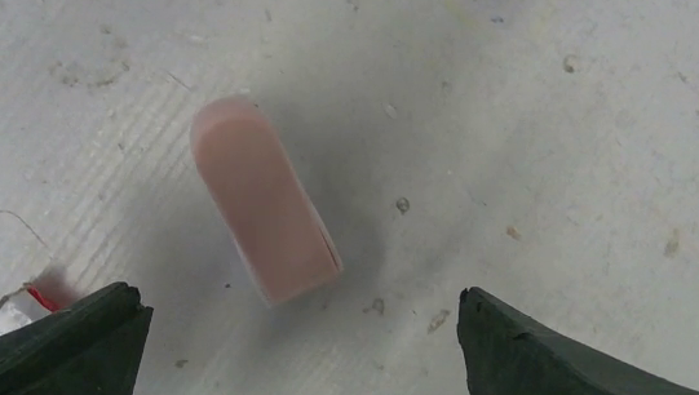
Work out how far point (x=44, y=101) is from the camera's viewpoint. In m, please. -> 0.172 meters
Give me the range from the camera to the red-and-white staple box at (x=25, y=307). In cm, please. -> 16.0 centimeters
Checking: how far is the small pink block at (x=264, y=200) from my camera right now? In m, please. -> 0.146 meters
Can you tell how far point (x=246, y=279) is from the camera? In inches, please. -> 7.5 inches
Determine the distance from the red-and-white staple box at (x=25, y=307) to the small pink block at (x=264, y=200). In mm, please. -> 83 millimeters
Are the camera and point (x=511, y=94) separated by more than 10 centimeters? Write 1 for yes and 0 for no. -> 1
